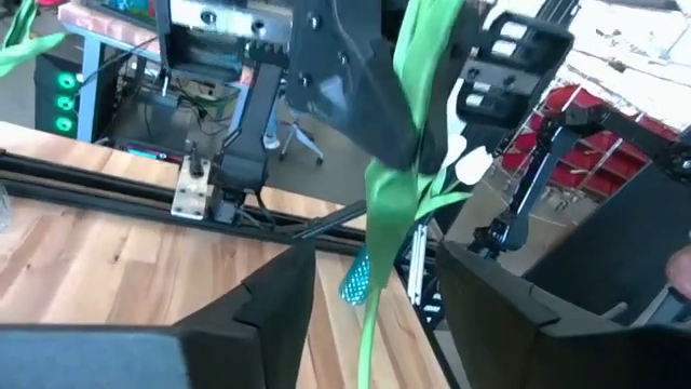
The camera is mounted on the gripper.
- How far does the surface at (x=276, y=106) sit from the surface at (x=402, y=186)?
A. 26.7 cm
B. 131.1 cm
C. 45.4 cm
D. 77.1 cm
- C
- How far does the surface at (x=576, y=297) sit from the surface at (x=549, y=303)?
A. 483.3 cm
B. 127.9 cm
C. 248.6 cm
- C
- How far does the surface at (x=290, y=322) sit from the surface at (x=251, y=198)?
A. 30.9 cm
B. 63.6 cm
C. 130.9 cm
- B
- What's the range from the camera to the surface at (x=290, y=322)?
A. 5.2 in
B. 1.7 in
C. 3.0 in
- C
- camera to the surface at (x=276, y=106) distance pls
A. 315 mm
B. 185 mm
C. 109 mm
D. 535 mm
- D
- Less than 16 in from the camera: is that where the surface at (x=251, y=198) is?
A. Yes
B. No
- B
